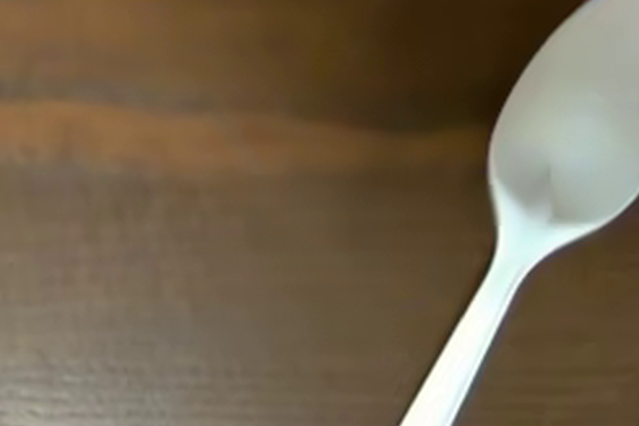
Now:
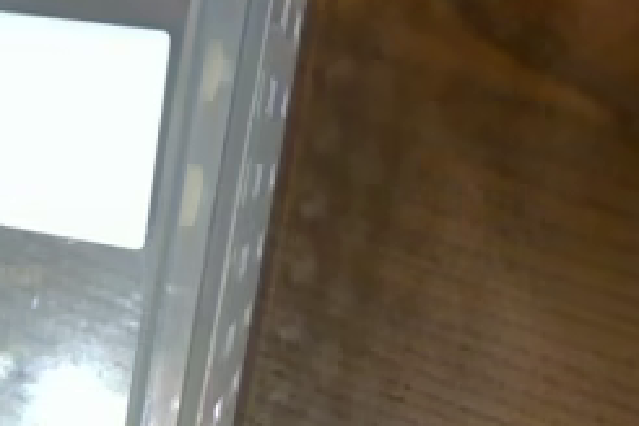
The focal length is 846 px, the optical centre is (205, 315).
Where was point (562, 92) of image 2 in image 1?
out of view
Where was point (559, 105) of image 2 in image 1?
out of view
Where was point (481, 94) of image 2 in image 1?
out of view
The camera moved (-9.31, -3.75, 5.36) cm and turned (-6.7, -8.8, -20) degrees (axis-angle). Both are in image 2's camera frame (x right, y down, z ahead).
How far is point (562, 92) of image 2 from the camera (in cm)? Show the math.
Match in image 1: out of view, so can't triangulate
Estimated depth: about 15.7 cm
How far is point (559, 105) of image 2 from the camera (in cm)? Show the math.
Match in image 1: out of view, so can't triangulate
Estimated depth: about 15.7 cm
